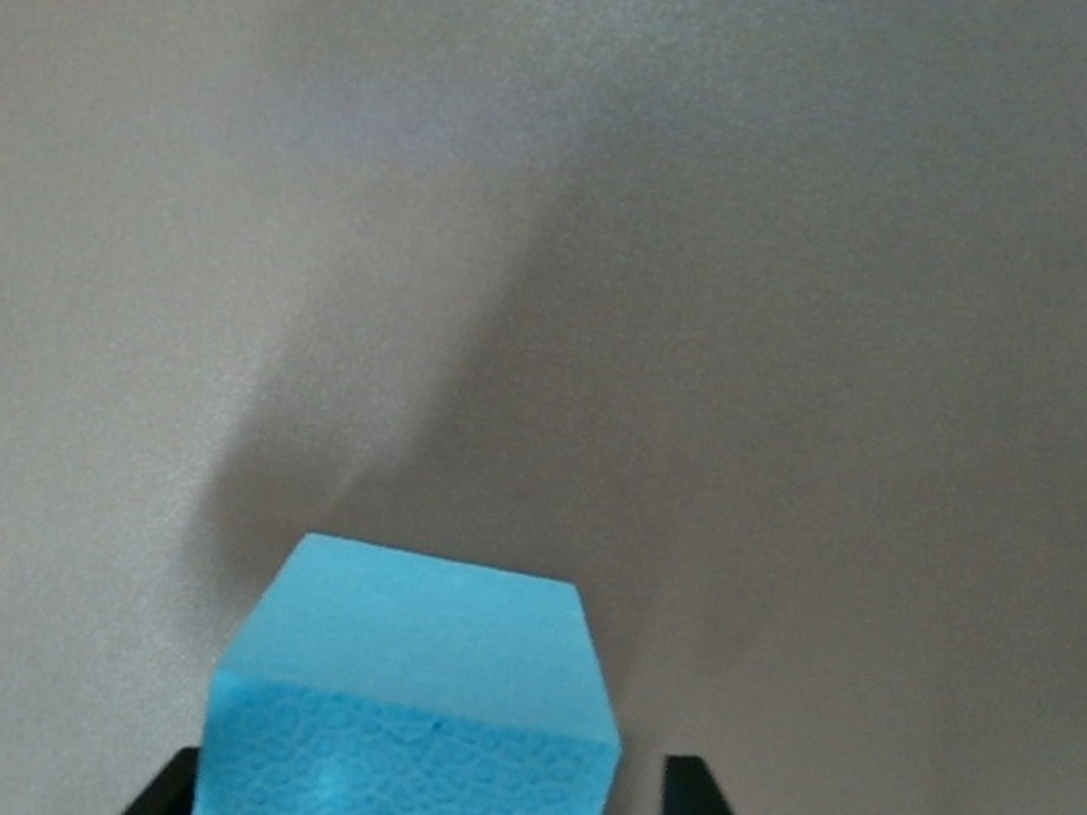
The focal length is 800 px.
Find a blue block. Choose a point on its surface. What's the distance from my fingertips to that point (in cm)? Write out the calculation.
Where the fingertips would meet: pixel (441, 800), depth ~ 16.4 cm
Blue block: pixel (410, 758), depth ~ 11.4 cm
Forward = object depth - fingertip depth = 11.4 - 16.4 = -5.0 cm
Right of the fingertips ~ -0.1 cm
Down from the fingertips ~ -2.5 cm
Straight-line distance = sqrt(forward**2 + right**2 + down**2) = sqrt((-5.0)**2 + (-0.1)**2 + (-2.5)**2) = 5.6 cm
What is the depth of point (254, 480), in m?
0.166
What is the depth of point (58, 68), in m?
0.144
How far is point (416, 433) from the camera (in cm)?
16.3
